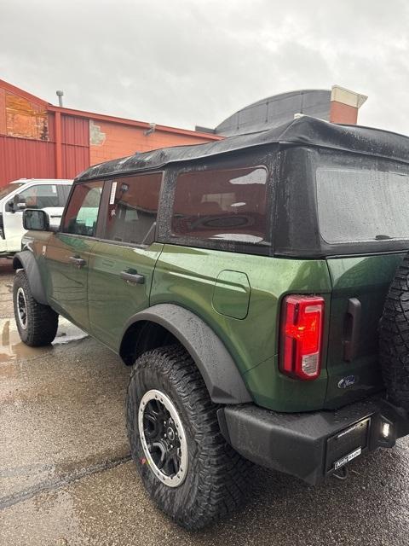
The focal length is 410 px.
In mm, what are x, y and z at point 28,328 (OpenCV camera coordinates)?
(-1861, 590, 4301)

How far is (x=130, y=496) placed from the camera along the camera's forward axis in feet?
7.34

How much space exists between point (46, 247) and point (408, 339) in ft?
10.6

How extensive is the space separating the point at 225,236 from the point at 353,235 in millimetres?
576

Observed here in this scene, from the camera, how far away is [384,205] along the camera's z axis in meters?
1.98

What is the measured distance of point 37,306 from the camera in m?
4.16

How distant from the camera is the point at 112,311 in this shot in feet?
8.90

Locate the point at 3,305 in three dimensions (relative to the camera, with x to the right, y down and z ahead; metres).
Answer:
(-3.14, 0.51, 6.36)

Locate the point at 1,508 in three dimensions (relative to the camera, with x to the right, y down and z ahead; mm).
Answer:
(-1067, 1233, 2135)

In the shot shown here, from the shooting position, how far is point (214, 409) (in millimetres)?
1862

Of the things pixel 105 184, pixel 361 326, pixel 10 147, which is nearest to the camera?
pixel 361 326

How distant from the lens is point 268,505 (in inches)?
85.9

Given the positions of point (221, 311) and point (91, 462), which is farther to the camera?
point (91, 462)

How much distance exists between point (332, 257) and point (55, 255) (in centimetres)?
268

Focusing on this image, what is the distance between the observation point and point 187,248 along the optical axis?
213 centimetres

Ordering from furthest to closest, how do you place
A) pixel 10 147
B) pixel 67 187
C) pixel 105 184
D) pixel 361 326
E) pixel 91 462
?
pixel 10 147, pixel 67 187, pixel 105 184, pixel 91 462, pixel 361 326

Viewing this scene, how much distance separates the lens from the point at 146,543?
1.93 meters

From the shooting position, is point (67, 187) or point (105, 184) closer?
point (105, 184)

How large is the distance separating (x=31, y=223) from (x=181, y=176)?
2.10 metres

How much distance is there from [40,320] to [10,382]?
2.56 ft

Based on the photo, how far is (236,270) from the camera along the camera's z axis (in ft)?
5.83

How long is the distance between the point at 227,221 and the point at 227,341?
1.88 ft

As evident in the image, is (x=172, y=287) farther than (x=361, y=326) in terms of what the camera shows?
Yes
